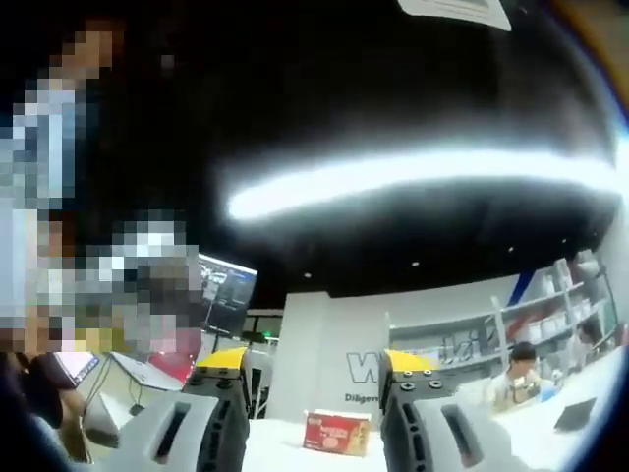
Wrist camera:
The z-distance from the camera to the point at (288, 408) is 2.30 metres.
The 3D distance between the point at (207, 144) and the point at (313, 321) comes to 2.75 metres.
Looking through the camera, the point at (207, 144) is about 1.63 metres away.
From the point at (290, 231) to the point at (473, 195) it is 2.15 metres.
